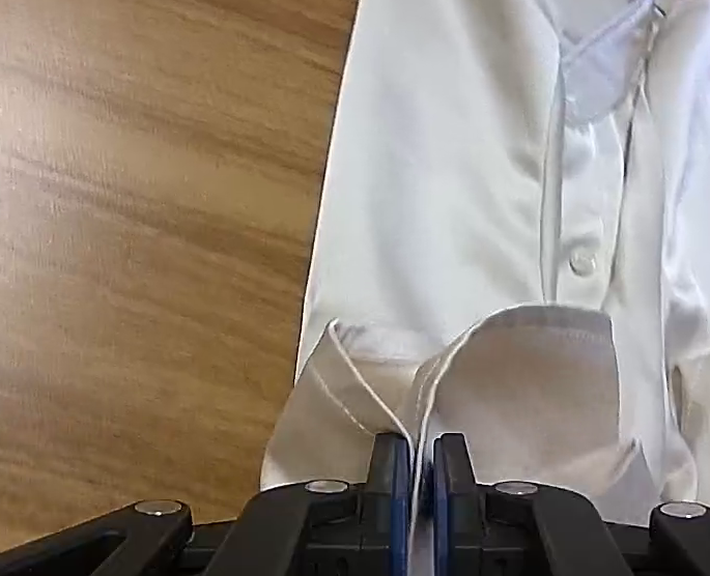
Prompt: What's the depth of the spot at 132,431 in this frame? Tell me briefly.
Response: 22.0 centimetres, roughly.

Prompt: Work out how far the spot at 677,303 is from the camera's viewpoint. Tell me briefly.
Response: About 30.2 centimetres from the camera.

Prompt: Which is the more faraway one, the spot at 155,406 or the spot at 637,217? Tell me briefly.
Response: Farther: the spot at 637,217

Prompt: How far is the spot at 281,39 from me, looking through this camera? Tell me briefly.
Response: It's about 28.5 centimetres away.

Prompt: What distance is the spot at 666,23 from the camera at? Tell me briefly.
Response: 35.4 centimetres or so.

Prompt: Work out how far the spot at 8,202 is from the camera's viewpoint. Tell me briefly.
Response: Estimated at 22.5 centimetres.

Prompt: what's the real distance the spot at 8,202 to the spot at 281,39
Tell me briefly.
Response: Roughly 12.1 centimetres.

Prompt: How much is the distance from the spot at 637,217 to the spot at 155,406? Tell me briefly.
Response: It comes to 20.7 centimetres.

